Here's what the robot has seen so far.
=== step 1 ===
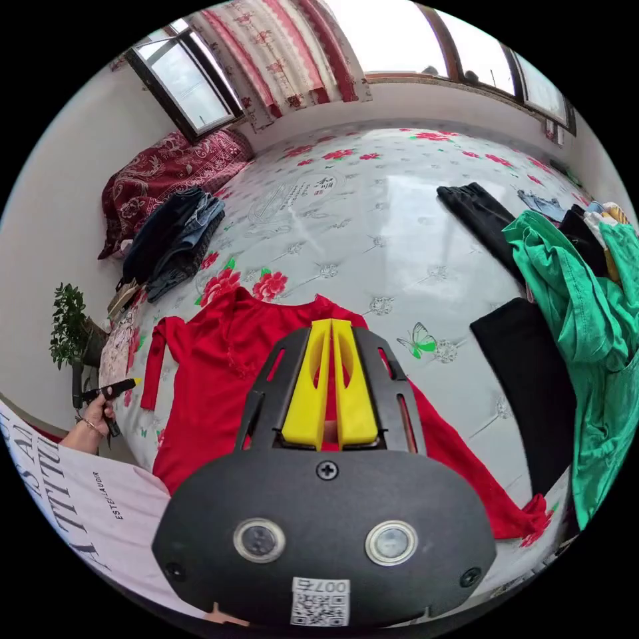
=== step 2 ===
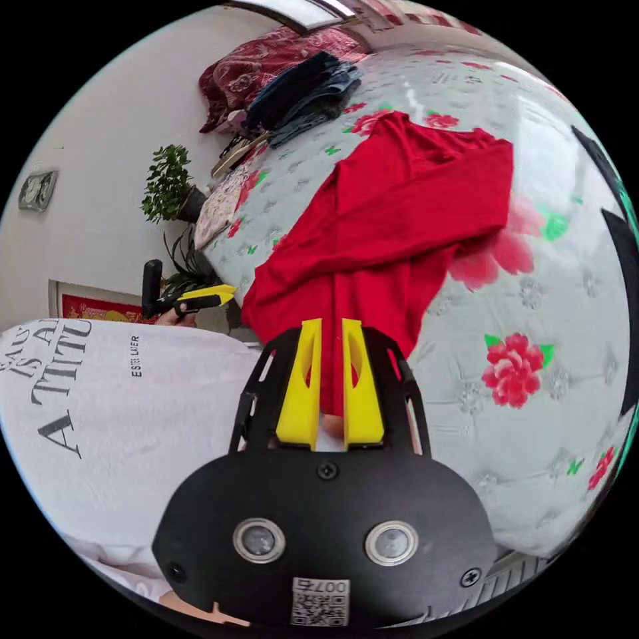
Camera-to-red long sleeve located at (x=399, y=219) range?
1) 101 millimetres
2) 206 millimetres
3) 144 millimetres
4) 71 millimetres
2) 206 millimetres
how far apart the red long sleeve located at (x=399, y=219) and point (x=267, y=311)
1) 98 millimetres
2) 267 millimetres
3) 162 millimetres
2) 267 millimetres
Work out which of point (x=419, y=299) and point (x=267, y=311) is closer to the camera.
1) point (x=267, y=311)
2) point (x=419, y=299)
2) point (x=419, y=299)
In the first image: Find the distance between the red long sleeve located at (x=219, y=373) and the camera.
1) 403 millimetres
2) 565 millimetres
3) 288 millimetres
3) 288 millimetres
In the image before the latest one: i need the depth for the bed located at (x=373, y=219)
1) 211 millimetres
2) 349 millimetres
2) 349 millimetres
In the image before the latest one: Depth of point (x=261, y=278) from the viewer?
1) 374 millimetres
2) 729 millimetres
1) 374 millimetres
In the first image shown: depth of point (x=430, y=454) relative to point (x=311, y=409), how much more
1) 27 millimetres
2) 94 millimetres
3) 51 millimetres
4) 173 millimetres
2) 94 millimetres
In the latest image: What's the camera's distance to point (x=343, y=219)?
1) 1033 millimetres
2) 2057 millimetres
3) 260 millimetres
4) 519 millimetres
3) 260 millimetres
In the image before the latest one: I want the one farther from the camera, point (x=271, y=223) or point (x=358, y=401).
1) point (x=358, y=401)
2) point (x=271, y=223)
2) point (x=271, y=223)
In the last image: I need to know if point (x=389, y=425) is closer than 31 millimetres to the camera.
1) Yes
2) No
2) No
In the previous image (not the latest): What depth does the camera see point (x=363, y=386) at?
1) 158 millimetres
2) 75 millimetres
2) 75 millimetres
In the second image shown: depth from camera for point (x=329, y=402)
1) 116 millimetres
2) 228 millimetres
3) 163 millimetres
2) 228 millimetres
